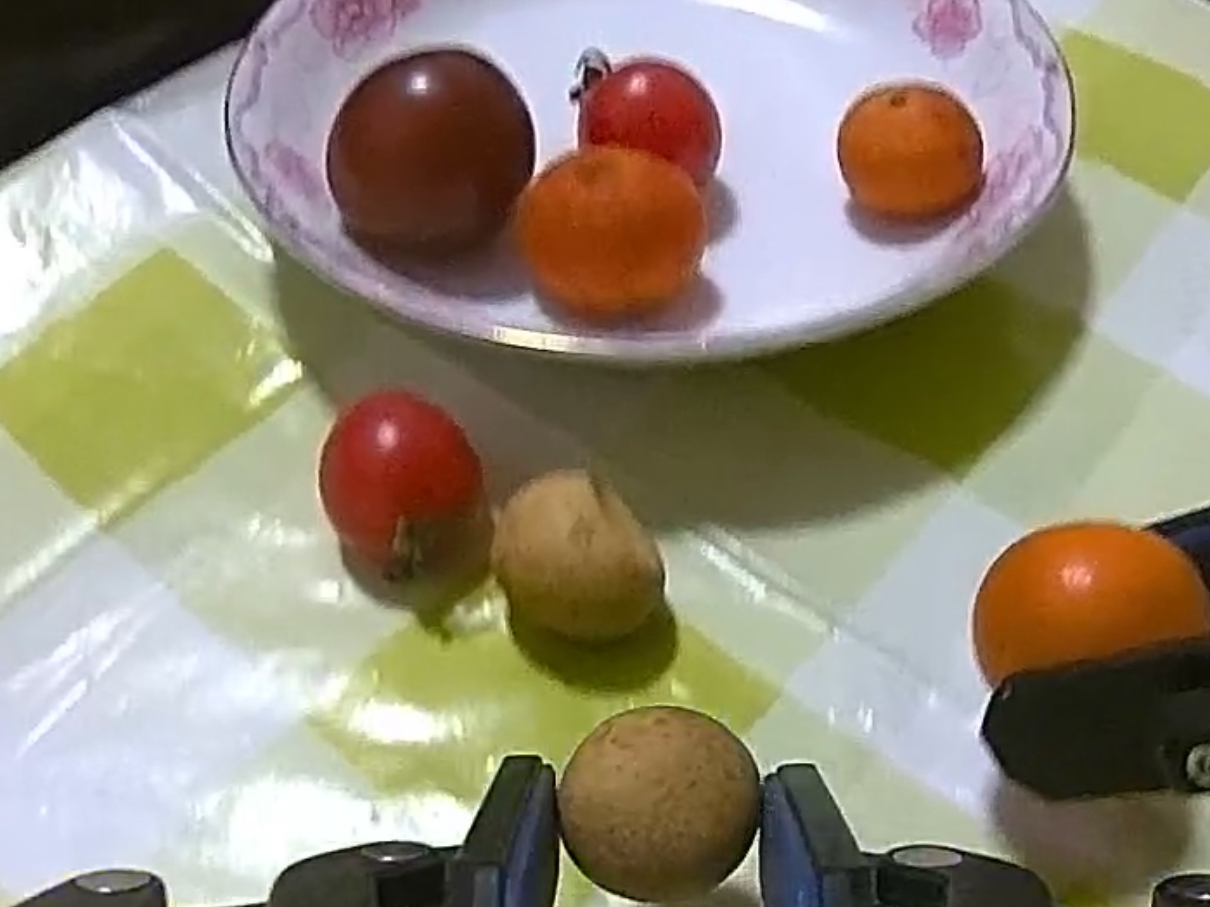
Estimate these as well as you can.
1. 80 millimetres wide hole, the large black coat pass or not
No large black coat in view
2. Could you tell me the width of the dark tomato?
43 millimetres
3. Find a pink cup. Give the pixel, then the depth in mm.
Can't see any pink cup
